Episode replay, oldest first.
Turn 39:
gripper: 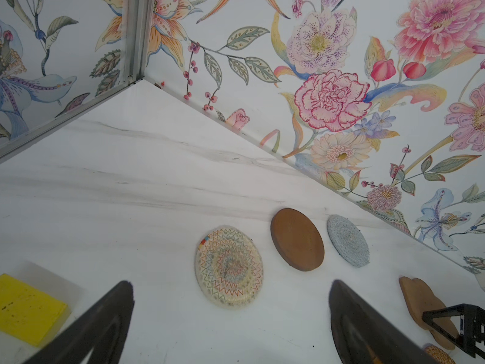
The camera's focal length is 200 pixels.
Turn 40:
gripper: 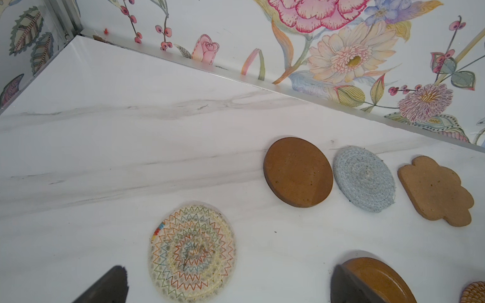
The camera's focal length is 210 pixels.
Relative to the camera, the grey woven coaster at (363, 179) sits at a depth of 349 mm.
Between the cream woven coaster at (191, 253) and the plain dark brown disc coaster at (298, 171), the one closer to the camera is the cream woven coaster.
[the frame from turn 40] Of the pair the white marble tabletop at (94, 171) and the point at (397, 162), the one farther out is the point at (397, 162).
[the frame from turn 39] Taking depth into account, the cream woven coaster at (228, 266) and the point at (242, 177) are 176 mm apart.
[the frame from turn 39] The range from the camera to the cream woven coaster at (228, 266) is 289 mm.
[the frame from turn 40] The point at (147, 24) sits 402 mm from the camera.
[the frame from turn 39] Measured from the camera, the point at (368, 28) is 381 mm away.
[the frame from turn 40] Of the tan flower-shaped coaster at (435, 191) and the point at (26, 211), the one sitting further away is the tan flower-shaped coaster at (435, 191).
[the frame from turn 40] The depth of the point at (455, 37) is 355 mm.
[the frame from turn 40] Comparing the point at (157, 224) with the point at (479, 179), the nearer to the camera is the point at (157, 224).
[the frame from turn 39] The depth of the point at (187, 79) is 489 mm.
